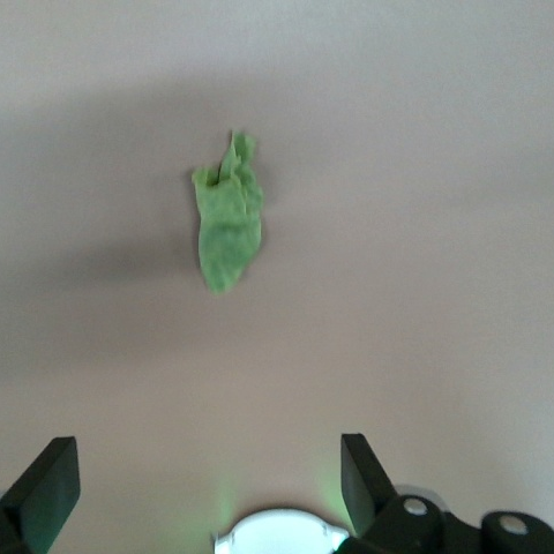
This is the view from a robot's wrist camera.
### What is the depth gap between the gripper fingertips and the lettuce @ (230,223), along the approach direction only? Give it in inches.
8.9 inches.

